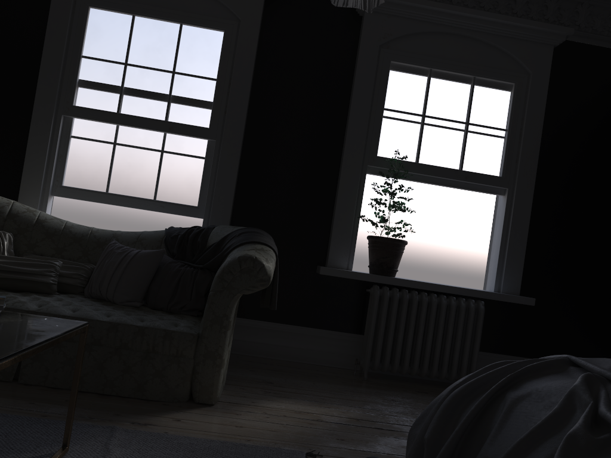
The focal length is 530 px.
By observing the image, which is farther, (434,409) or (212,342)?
(212,342)

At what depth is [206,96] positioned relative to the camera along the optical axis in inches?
190

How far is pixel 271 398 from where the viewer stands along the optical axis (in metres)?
3.57

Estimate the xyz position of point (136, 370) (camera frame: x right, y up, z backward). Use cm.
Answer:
(-102, -78, -317)

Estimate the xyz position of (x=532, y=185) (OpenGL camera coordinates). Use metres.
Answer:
(2.14, 0.51, -5.00)

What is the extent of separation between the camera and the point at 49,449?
88.9 inches

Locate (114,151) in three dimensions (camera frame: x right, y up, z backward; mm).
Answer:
(-1732, 801, -4790)

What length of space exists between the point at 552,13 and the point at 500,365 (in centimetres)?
406

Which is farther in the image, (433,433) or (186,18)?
(186,18)

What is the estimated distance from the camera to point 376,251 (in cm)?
473

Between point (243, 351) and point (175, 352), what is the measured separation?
5.54 ft

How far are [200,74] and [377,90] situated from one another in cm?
163

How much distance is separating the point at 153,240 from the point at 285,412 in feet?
5.83

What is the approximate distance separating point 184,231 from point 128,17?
2099 mm

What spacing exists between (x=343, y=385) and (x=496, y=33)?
352 centimetres

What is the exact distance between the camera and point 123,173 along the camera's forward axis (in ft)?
15.8

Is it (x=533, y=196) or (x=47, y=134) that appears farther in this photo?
(x=533, y=196)

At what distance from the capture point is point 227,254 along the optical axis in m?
3.66

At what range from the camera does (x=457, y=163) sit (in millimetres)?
4999

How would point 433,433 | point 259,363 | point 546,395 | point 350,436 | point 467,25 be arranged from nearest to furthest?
point 546,395
point 433,433
point 350,436
point 259,363
point 467,25

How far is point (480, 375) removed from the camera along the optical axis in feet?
8.28

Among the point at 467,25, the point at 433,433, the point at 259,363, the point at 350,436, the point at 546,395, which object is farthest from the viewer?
the point at 467,25

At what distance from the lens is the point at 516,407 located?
2.12 m
